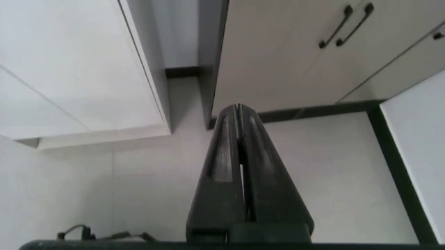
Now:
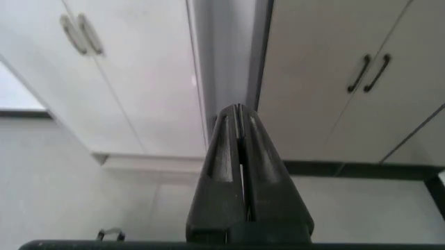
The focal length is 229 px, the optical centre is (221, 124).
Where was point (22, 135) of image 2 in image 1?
out of view
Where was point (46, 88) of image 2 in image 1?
out of view
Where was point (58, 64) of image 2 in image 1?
out of view
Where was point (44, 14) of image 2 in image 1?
out of view
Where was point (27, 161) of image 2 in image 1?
out of view
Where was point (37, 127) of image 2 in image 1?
out of view
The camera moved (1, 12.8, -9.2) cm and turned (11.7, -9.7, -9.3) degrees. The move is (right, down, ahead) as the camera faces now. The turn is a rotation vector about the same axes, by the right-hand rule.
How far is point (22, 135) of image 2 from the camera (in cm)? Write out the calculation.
Match in image 1: out of view, so can't triangulate
Estimated depth ~ 113.4 cm
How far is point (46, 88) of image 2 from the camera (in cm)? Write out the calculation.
Match in image 1: out of view, so can't triangulate
Estimated depth ~ 80.3 cm
